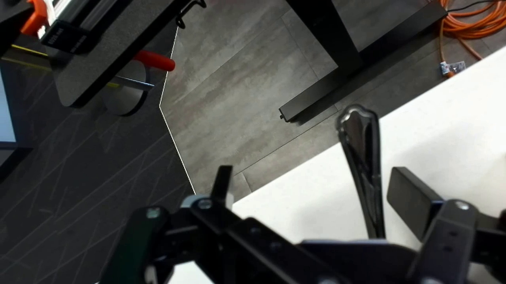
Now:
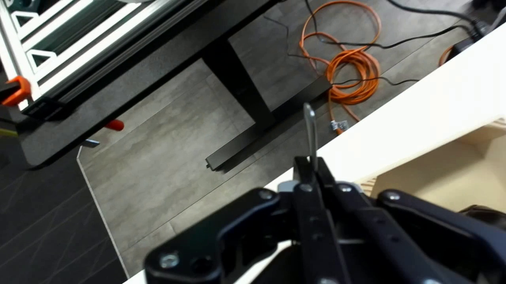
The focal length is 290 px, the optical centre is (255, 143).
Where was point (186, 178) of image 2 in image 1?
[259, 129]
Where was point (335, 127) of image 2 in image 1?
[446, 71]
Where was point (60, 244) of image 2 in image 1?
[149, 183]
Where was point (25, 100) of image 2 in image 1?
[43, 26]
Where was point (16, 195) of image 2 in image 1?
[114, 137]
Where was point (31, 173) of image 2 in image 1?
[123, 118]
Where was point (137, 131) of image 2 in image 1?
[211, 79]
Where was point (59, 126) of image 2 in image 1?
[87, 60]
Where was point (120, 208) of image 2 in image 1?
[197, 155]
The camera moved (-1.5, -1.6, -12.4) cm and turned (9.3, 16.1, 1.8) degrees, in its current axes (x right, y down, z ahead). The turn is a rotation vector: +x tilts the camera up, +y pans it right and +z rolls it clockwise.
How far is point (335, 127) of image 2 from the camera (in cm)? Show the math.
In image 1: (446, 71)
Lens distortion: small
Without the rotation = (446, 71) rotated by (-9.3, -16.1, -1.8) degrees = (341, 122)
Disparity in x = 341 − 335 = 6 px, too small to triangulate
Depth ≈ 114.4 cm
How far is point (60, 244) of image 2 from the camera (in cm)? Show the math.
In image 1: (149, 183)
Lens distortion: small
Without the rotation = (149, 183) rotated by (-9.3, -16.1, -1.8) degrees = (38, 250)
Disparity in x = 38 − 60 = -22 px
Pixels from centre = 38 − 255 = -217 px
Depth = (focal length × move right − pixels from centre × move ahead) / disparity = (290 × (-1.5) − (-217) × (-12.4)) / (-22) = (-435 − 2690.8) / (-22) = -3125.8 / (-22) = 142.1 cm
